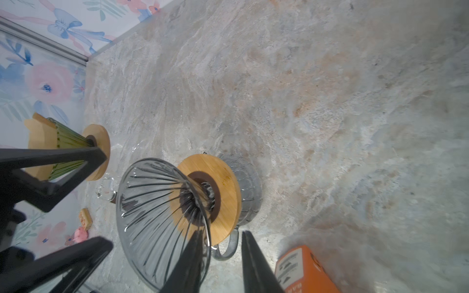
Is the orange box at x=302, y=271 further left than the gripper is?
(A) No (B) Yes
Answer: A
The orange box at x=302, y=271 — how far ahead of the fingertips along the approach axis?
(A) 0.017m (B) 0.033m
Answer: B
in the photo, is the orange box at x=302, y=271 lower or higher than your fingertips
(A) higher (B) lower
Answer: B
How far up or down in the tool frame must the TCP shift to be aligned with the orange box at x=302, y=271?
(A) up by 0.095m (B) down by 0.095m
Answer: B
